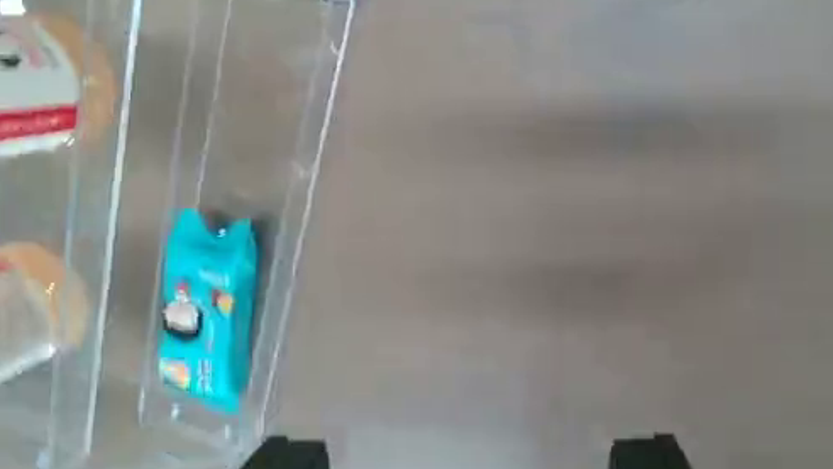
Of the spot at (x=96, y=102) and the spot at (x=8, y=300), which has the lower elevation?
spot at (x=96, y=102)
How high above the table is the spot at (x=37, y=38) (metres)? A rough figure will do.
0.10
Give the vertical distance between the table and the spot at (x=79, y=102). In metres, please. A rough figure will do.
0.09
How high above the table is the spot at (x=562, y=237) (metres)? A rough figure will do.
0.00
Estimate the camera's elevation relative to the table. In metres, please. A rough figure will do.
0.37
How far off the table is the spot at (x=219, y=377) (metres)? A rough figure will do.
0.04
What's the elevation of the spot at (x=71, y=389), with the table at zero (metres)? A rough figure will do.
0.02
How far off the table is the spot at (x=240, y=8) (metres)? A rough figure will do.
0.00
